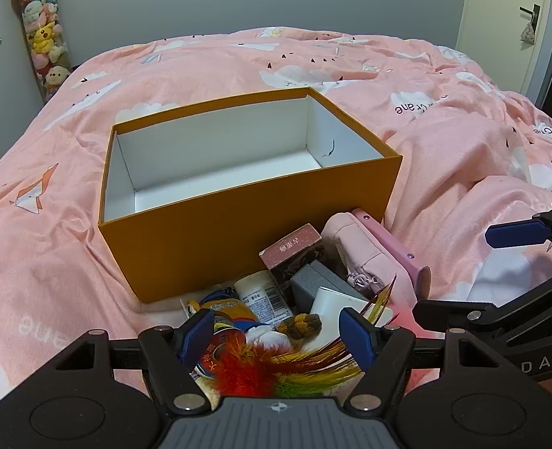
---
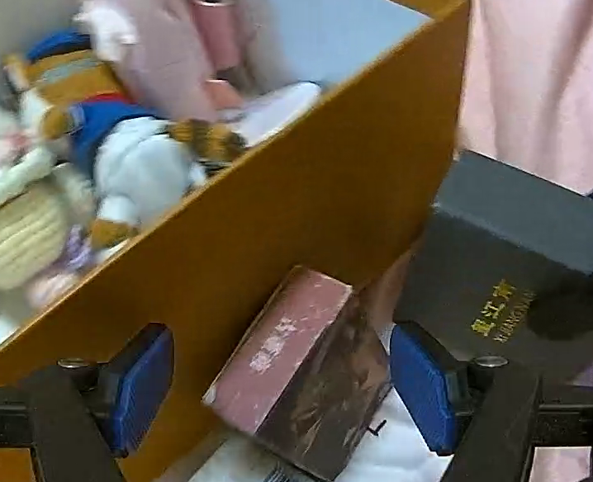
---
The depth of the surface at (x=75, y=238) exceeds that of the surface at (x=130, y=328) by 9.8 centimetres.
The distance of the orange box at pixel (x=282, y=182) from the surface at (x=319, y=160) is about 1.5 centimetres.
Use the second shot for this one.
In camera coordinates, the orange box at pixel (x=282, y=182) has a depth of 17.5 centimetres.
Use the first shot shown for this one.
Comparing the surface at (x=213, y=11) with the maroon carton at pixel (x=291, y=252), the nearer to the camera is the maroon carton at pixel (x=291, y=252).
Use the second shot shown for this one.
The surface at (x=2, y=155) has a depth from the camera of 22.8 centimetres.
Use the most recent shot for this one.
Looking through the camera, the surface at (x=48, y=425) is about 7.9 centimetres away.
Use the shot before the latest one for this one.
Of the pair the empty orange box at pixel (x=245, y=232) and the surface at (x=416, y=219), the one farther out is the surface at (x=416, y=219).
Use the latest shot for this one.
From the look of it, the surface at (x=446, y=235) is 18.7 centimetres from the camera.
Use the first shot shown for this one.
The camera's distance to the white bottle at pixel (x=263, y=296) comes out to 27.0 centimetres.
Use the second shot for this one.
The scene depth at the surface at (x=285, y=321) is 19.4 centimetres.
